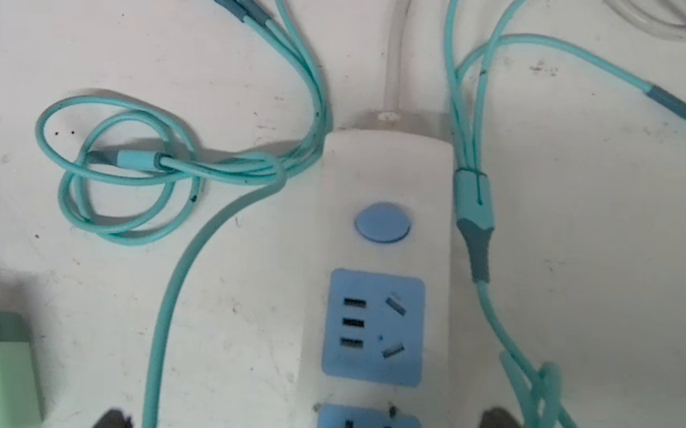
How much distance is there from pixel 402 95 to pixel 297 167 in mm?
59

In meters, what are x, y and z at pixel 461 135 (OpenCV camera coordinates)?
(0.049, -0.032, 0.230)

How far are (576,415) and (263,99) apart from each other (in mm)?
175

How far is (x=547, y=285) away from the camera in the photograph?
0.752 feet

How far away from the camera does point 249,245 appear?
9.28 inches

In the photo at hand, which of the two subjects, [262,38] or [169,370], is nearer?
[169,370]

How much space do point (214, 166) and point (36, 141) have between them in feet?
0.309

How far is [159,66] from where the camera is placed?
25.6 cm

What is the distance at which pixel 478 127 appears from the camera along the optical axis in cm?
23.5

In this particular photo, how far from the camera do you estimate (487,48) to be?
0.808 feet

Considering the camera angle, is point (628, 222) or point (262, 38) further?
point (262, 38)

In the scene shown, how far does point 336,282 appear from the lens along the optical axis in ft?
0.666

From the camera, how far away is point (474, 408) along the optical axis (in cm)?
22.1

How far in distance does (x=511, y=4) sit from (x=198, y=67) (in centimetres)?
15.6

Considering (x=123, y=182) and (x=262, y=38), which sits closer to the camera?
(x=123, y=182)

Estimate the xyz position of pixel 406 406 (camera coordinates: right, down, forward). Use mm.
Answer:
(20, 58, 194)

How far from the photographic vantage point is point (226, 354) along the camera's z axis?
0.226m
